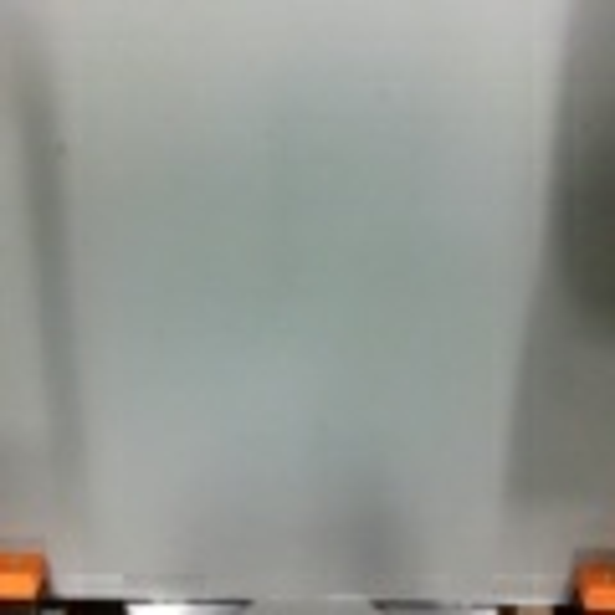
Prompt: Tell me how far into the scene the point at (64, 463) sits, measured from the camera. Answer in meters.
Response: 0.360 m

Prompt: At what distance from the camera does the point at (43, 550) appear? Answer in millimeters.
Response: 381 mm

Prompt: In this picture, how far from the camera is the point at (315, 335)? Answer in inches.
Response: 13.2 in

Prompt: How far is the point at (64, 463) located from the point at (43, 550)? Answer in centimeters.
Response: 5.3 cm

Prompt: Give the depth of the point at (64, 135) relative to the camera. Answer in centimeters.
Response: 30.5 cm

